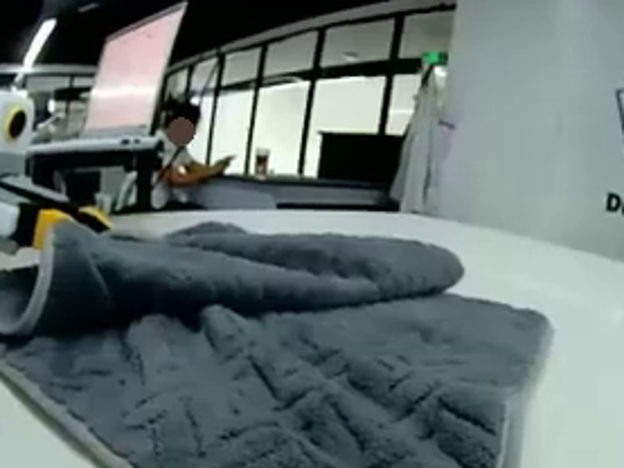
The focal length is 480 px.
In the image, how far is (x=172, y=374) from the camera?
0.196m

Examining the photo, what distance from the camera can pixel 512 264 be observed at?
0.614 metres

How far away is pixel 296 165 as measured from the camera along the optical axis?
16.307 feet

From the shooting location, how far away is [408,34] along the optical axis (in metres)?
3.932

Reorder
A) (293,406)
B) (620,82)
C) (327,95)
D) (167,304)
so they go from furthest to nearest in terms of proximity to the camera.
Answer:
(327,95) → (620,82) → (167,304) → (293,406)

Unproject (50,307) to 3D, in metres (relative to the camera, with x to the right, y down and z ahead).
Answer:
(-0.141, 0.031, 0.226)

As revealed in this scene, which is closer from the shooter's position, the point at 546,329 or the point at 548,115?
the point at 546,329

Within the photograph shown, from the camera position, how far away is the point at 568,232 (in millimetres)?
2462

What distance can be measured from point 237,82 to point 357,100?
208.7cm

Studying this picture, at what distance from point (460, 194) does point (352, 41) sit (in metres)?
2.371

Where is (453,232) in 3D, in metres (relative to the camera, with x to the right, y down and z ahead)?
(0.285, -0.006, 0.939)

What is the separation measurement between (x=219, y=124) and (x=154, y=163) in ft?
17.916

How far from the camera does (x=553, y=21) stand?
7.829ft

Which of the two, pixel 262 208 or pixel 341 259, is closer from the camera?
pixel 341 259

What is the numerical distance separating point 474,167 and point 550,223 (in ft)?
1.904

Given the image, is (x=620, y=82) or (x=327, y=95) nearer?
(x=620, y=82)

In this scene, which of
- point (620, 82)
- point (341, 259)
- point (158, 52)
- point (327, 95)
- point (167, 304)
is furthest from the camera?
point (327, 95)

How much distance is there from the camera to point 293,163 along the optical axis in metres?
4.993

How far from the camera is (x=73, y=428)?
16.0 centimetres

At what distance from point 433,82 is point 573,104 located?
2.768 feet

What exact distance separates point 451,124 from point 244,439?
2935 mm

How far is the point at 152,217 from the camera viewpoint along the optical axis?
0.812 meters

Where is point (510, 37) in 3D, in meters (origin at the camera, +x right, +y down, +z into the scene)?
(1.122, -1.260, 2.573)
